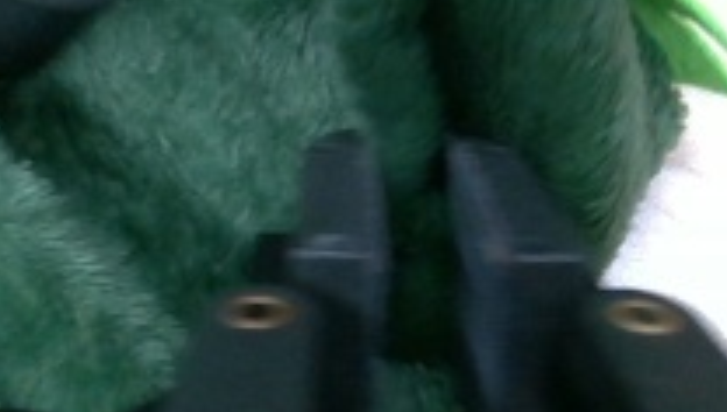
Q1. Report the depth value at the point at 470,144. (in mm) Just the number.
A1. 92

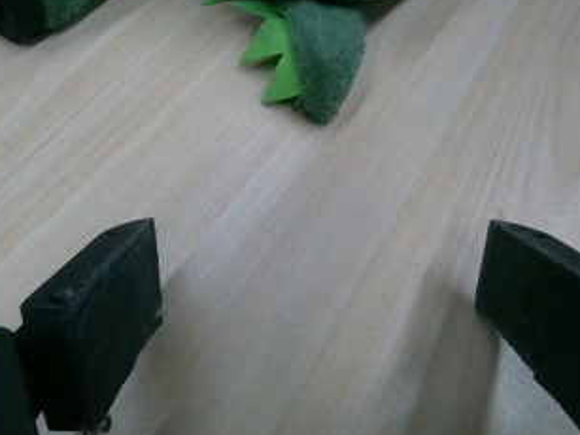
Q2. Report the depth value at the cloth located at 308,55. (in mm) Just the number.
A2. 125

